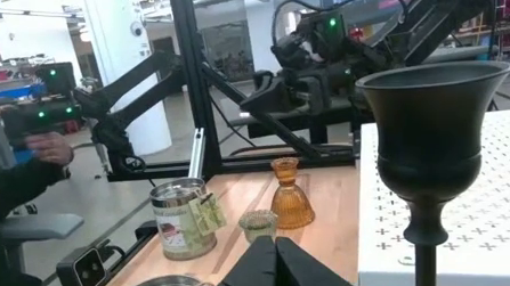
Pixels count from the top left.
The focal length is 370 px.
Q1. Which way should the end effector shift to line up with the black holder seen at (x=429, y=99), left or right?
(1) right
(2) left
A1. 1

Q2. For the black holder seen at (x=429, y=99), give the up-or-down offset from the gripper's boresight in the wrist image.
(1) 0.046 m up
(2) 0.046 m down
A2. 1

